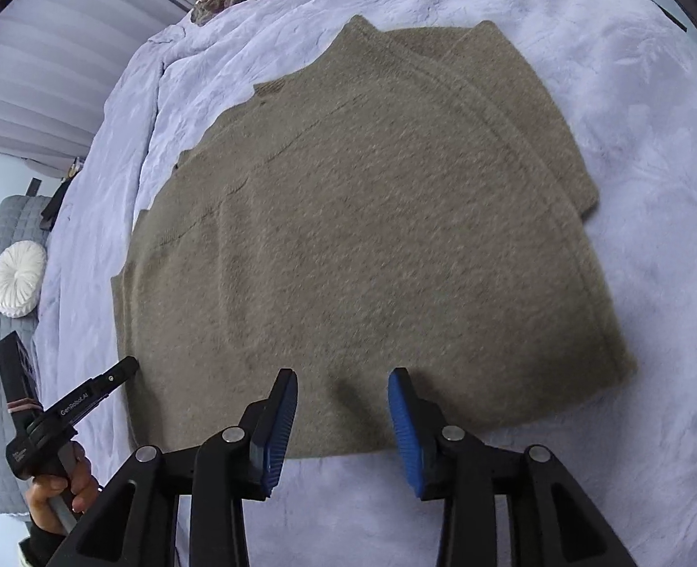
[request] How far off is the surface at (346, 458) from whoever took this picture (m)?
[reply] 0.135
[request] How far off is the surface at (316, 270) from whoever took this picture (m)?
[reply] 0.163
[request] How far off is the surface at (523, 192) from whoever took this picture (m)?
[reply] 0.117
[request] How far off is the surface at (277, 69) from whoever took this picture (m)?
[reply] 0.216
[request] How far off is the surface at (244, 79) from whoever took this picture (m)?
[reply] 0.238
